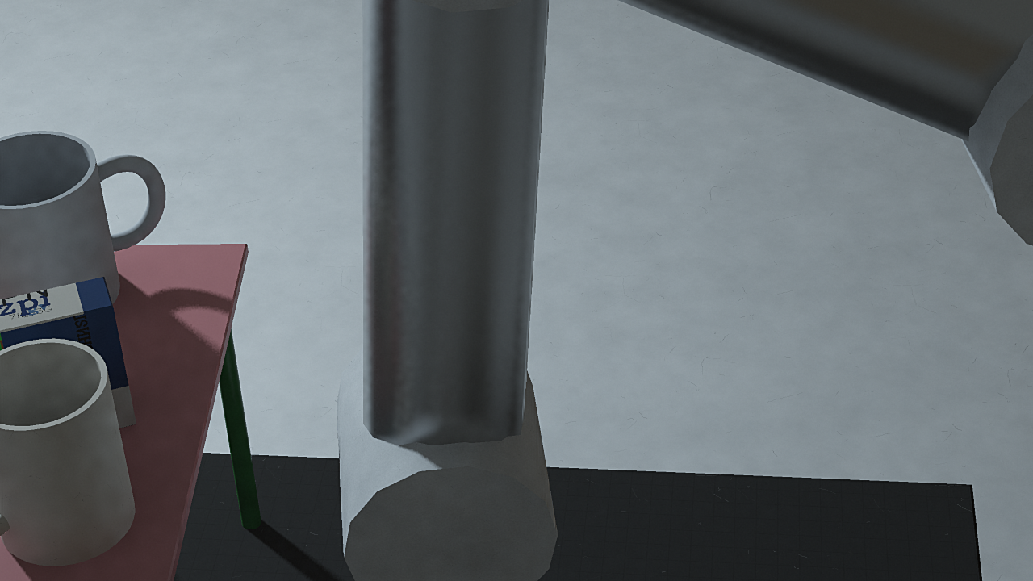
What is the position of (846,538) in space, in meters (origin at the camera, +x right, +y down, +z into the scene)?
(0.204, 0.153, 1.281)

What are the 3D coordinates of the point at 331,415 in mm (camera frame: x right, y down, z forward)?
(-215, 145, 2410)

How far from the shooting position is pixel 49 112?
2953 millimetres

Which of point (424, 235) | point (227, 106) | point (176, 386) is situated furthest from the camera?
point (227, 106)

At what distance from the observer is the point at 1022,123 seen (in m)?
0.843

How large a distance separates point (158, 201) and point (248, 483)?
0.673ft

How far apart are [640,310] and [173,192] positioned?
26.58 inches

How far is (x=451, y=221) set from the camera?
2.998 ft

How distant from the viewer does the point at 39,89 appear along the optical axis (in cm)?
300.3

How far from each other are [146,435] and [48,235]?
0.408 ft

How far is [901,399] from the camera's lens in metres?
2.396

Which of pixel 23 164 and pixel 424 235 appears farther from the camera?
pixel 23 164

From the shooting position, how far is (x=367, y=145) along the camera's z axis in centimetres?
92.3

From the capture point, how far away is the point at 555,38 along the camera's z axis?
306.4 centimetres

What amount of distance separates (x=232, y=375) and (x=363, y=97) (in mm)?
359

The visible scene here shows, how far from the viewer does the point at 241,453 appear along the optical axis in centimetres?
126.8

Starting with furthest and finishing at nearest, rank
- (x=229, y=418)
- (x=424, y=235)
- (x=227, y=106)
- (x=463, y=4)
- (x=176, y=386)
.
(x=227, y=106)
(x=229, y=418)
(x=176, y=386)
(x=424, y=235)
(x=463, y=4)

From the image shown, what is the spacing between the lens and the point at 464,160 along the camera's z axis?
35.24 inches

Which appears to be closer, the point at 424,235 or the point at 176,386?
the point at 424,235

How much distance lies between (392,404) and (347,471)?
0.054m

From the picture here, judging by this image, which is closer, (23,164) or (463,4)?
(463,4)

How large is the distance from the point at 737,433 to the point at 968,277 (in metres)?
0.415

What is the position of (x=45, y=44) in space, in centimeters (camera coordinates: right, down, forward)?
(-70.5, -36.8, 310.4)
